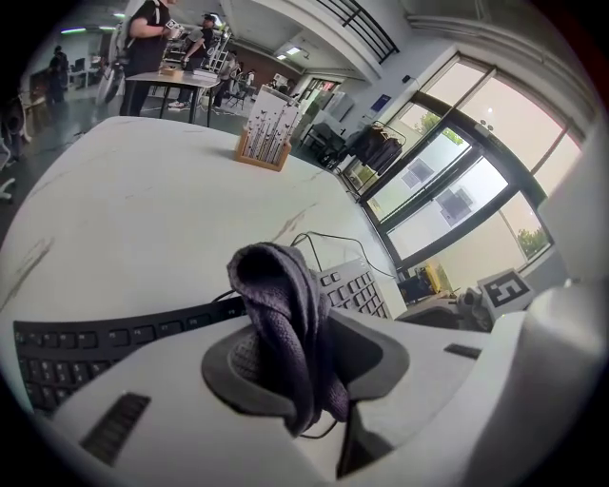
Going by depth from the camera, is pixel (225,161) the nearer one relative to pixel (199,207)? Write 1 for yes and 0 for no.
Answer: 0
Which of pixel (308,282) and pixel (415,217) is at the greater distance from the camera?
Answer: Pixel (415,217) is the farther one.
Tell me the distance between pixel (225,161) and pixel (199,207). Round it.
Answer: I get 5 inches.
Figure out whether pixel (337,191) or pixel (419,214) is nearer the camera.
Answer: Closer: pixel (337,191)
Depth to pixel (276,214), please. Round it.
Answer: Maybe 9 inches.
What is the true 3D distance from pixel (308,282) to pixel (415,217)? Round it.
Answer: Roughly 110 inches.
